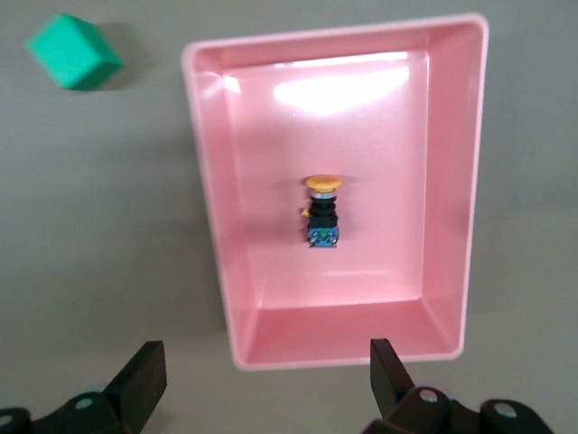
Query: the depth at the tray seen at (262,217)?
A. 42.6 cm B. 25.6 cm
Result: A. 42.6 cm
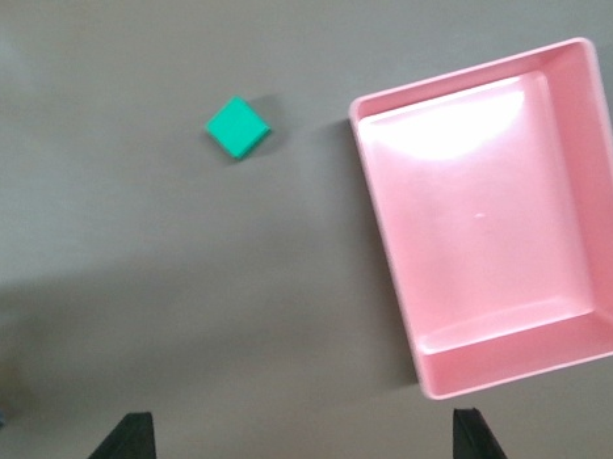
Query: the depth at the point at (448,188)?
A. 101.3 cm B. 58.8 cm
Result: B. 58.8 cm
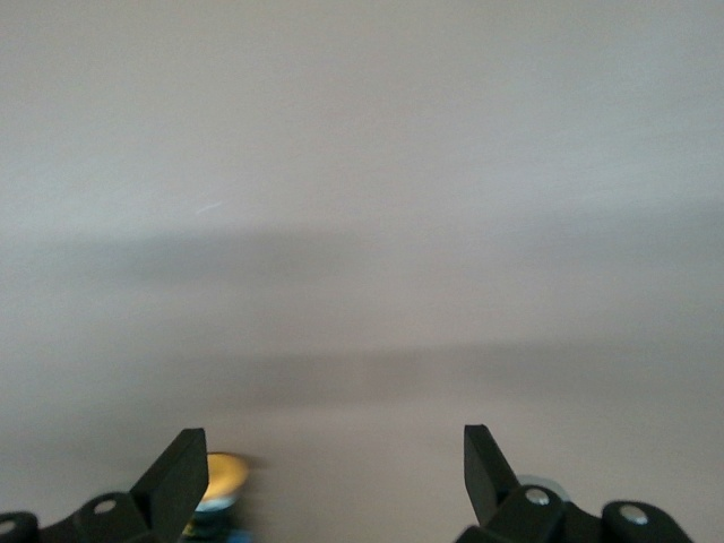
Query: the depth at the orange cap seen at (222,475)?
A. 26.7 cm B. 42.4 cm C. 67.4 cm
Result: A. 26.7 cm
